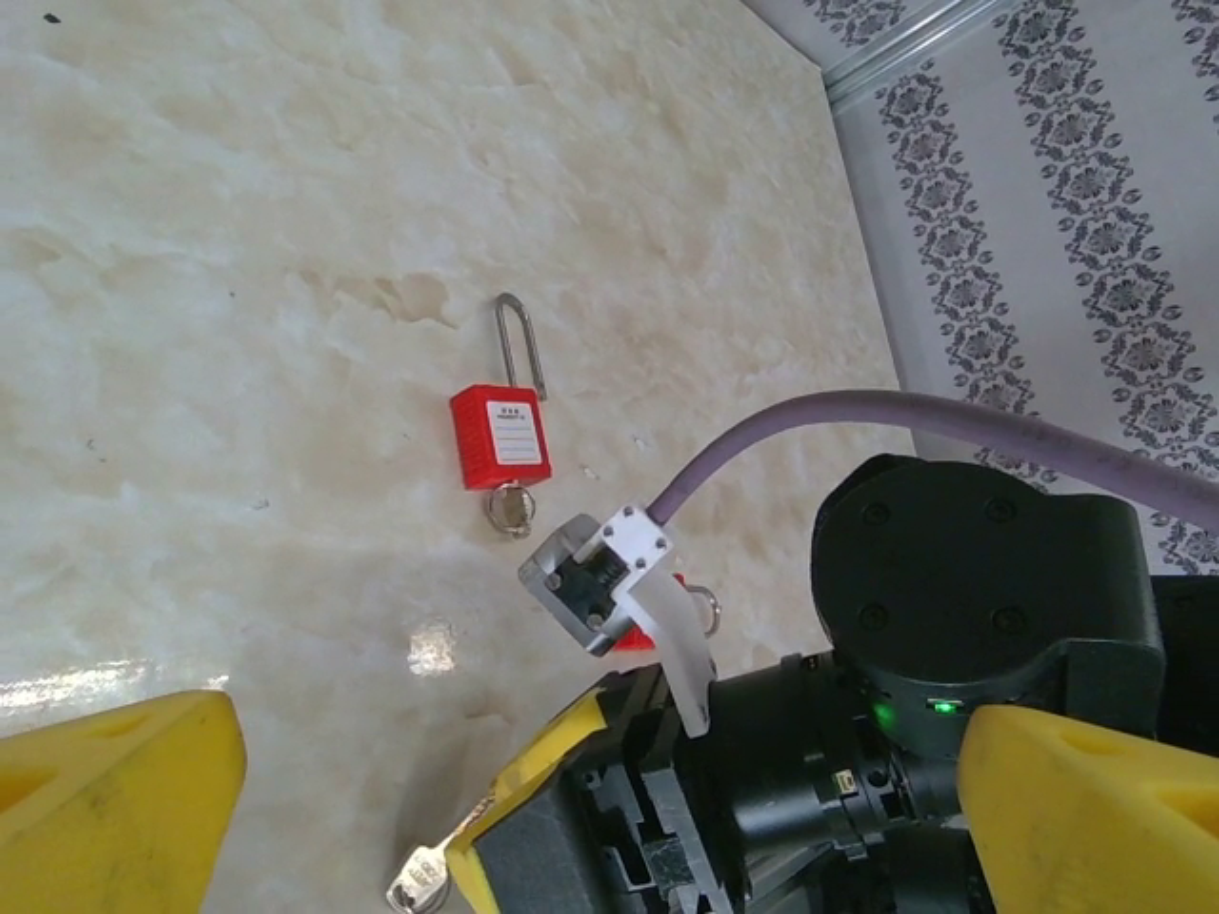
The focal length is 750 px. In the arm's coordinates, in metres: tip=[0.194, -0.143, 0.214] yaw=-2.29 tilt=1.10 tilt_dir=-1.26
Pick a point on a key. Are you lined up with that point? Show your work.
Key: pixel (423, 882)
Where the gripper would land if it went straight down: (117, 762)
Error right in the picture ~ 0.111 m
Error up in the picture ~ -0.039 m
Picture right, in the arm's axes = (cos(yaw), sin(yaw)) = (cos(-2.29), sin(-2.29)) = (-0.659, -0.752)
Picture up, in the arm's axes = (-sin(yaw), cos(yaw)) = (0.752, -0.659)
Move = error right * picture right + error up * picture up = 0.111 * (-0.659, -0.752) + (-0.039) * (0.752, -0.659) = (-0.102, -0.058) m
Goal = tip + move = (0.194, -0.143) + (-0.102, -0.058) = (0.092, -0.201) m
Length of the move = sqrt((-0.102)**2 + (-0.058)**2) = 0.117 m
Lined up (within 0.02 m)? 0.117 >= 0.02, so no
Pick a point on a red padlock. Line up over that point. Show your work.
Red padlock: pixel (499, 435)
Where the gripper would land if it went straight down: (117, 762)
Error right in the picture ~ 0.117 m
Error up in the picture ~ 0.144 m
Picture right, in the arm's axes = (cos(yaw), sin(yaw)) = (cos(-2.29), sin(-2.29)) = (-0.659, -0.752)
Picture up, in the arm's axes = (-sin(yaw), cos(yaw)) = (0.752, -0.659)
Move = error right * picture right + error up * picture up = 0.117 * (-0.659, -0.752) + 0.144 * (0.752, -0.659) = (0.031, -0.183) m
Goal = tip + move = (0.194, -0.143) + (0.031, -0.183) = (0.225, -0.326) m
Length of the move = sqrt(0.031**2 + (-0.183)**2) = 0.186 m
Lined up to begin with (within 0.02 m)? 0.186 >= 0.02, so no
